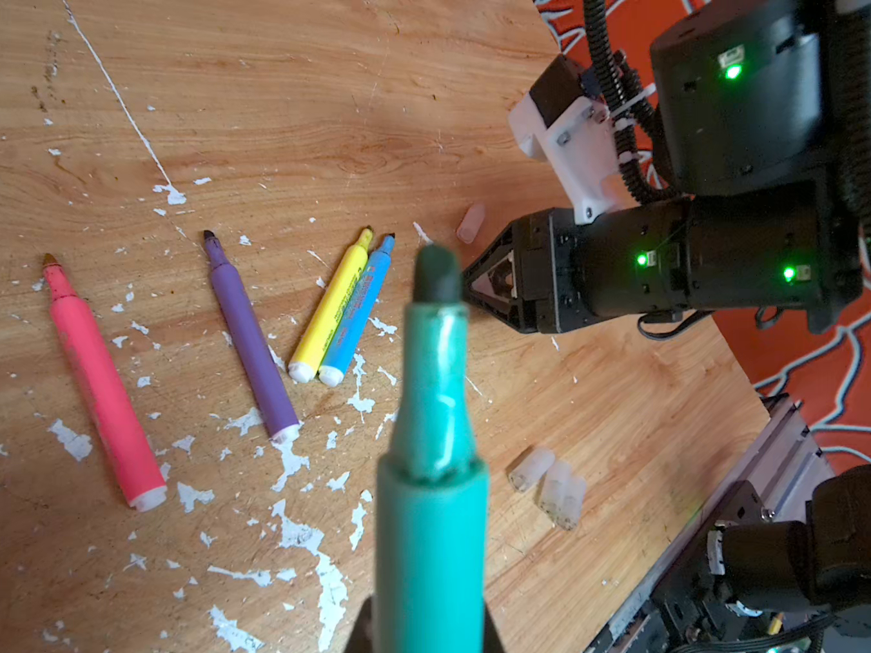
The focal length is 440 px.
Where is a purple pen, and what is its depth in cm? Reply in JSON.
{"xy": [224, 278], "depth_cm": 24.0}
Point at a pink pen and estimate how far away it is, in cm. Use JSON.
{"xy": [117, 423], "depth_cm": 19.4}
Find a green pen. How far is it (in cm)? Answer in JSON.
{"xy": [422, 635], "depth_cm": 5.1}
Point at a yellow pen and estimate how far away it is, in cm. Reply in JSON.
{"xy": [323, 323], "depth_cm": 26.0}
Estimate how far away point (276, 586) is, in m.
0.21
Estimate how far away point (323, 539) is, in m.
0.23
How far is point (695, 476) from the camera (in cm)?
40.7
